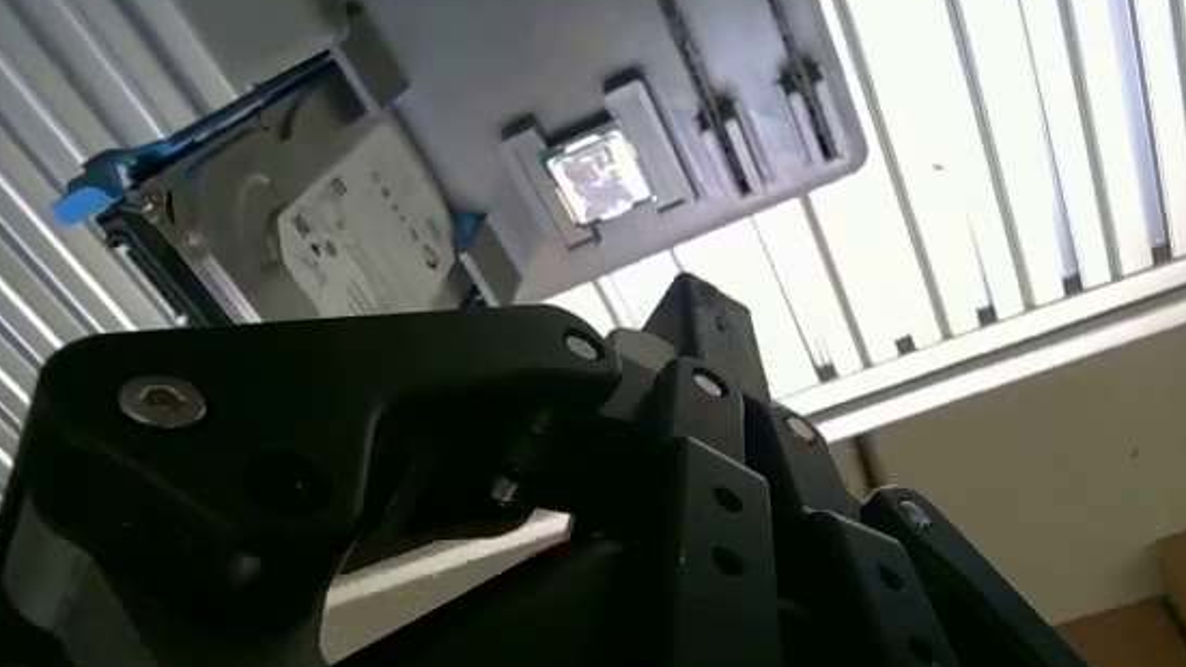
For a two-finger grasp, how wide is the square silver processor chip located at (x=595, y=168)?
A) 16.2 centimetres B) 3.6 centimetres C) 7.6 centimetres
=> B
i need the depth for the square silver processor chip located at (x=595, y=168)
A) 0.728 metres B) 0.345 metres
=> B
